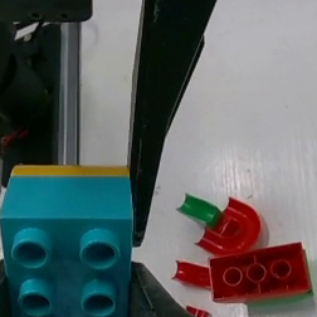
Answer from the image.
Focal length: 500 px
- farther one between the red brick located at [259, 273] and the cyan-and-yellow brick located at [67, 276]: the red brick
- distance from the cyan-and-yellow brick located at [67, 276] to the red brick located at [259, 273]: 0.243 metres
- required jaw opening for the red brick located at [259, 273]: 0.034 metres
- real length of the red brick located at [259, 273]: 0.064 metres
